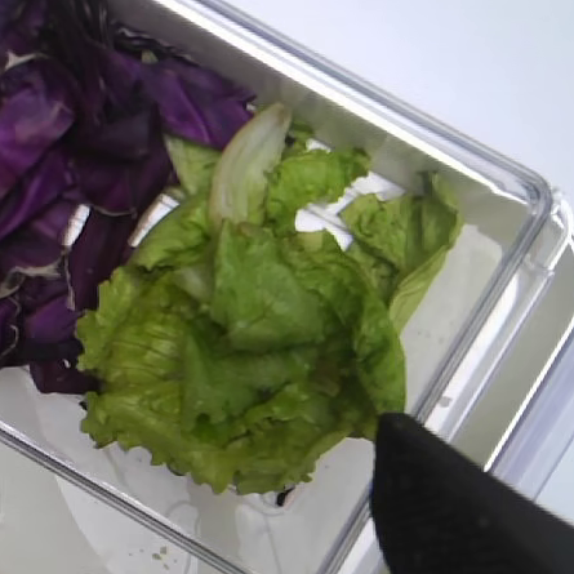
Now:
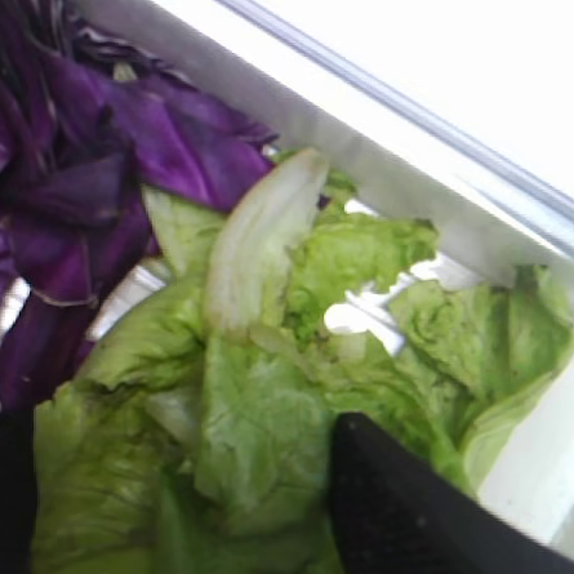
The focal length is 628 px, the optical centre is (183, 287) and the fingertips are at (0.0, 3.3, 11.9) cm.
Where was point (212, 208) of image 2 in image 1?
[212, 147]
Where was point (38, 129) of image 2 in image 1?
[92, 98]
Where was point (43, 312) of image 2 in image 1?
[101, 222]
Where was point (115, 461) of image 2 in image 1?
[152, 325]
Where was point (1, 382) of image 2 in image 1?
[73, 275]
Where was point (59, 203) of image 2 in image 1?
[109, 146]
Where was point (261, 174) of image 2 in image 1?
[244, 122]
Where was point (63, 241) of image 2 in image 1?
[112, 173]
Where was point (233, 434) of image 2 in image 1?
[235, 283]
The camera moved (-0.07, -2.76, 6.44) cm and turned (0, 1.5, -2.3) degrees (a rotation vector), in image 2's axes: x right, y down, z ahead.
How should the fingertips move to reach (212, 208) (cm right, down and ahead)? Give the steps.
In image 1: (212, 147)
Lens distortion: small
Corrected for the turn = (212, 147) rotated by (0, -1.5, 2.3) degrees = (201, 148)
Parallax in y = 148 - 208 = -60 px
Pixels from centre = 148 - 287 = -139 px
Depth = (focal length · move down - pixels from centre · move ahead) / parallax = (628 · (-2.76) - (-139) · 6.44) / (-60) = (-1733.28 - (-895.16)) / (-60) = -838.12 / (-60) = 14.0 cm
Right of the camera = (x - centre x) · depth / focal length = (212 - 183) · 14.0 / 628 = 0.6 cm
Down from the camera = (y - centre y) · depth / focal length = (208 - 287) · 14.0 / 628 = -1.8 cm
From the fingertips = (right, down, depth) - fingertips = (0.6, -1.8, 14.0) - (0.0, 3.3, 11.9) = (0.6, -5.1, 2.1) cm
Would the fingertips close on that exact spot? no
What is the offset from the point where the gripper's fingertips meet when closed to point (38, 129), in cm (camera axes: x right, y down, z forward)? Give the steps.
In image 1: (92, 98)
Lens distortion: small
Corrected for the turn = (92, 98) rotated by (0, -1.5, 2.3) degrees = (83, 93)
Parallax in x = 83 - 38 = 45 px
Pixels from centre = 83 - 183 = -100 px
Depth = (focal length · move right - pixels from centre · move ahead) / parallax = (628 · (-0.07) - (-100) · 6.44) / 45 = (-43.96 - (-644)) / 45 = 600.04 / 45 = 13.3 cm
Right of the camera = (x - centre x) · depth / focal length = (38 - 183) · 13.3 / 628 = -3.1 cm
Down from the camera = (y - centre y) · depth / focal length = (129 - 287) · 13.3 / 628 = -3.3 cm
From the fingertips = (right, down, depth) - fingertips = (-3.1, -3.3, 13.3) - (0.0, 3.3, 11.9) = (-3.1, -6.6, 1.4) cm
Would the fingertips close on that exact spot? no
